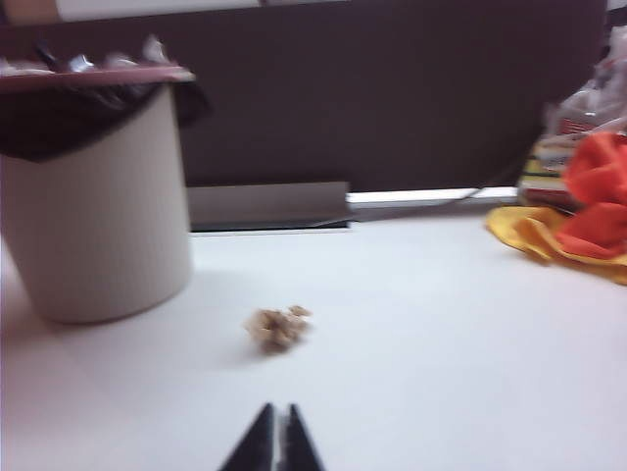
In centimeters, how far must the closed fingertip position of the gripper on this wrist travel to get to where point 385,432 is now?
26.8

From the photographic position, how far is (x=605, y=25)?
2.316 ft

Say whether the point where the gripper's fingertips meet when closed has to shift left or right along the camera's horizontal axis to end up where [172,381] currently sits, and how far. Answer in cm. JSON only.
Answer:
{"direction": "left", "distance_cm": 12.2}

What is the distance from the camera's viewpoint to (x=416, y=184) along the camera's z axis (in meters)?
0.821

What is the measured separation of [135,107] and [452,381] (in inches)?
15.11

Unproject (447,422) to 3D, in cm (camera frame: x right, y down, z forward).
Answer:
(9.7, 14.2, 33.9)

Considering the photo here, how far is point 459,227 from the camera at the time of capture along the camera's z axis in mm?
702

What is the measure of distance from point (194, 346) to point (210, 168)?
0.459m

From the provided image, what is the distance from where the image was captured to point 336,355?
42.0 centimetres

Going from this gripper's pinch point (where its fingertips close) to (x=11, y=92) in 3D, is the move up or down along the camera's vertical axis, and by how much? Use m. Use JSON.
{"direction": "up", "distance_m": 0.157}

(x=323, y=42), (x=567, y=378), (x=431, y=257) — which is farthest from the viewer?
(x=323, y=42)

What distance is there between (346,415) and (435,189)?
0.558m

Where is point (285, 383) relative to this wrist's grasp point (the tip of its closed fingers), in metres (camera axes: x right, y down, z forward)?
(-0.020, 0.093, 0.294)

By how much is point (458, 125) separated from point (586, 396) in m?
0.530

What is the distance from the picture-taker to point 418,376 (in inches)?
15.25

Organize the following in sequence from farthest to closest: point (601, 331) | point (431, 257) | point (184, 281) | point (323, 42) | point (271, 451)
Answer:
point (323, 42) > point (431, 257) > point (184, 281) > point (601, 331) > point (271, 451)

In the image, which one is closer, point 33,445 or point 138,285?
point 33,445

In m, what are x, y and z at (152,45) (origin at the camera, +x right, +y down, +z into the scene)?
(-0.198, -0.224, 0.533)

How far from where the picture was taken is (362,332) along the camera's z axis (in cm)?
45.2

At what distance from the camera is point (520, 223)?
1.995 ft

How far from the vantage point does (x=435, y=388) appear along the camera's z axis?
373 mm

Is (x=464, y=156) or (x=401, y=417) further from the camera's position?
(x=464, y=156)

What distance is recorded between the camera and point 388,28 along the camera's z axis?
726 millimetres

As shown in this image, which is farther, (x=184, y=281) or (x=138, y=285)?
(x=184, y=281)

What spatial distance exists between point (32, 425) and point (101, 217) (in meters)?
0.195

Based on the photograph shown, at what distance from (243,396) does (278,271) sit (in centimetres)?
23.3

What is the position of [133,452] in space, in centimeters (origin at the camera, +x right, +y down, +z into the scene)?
(-13.7, 16.1, 33.0)
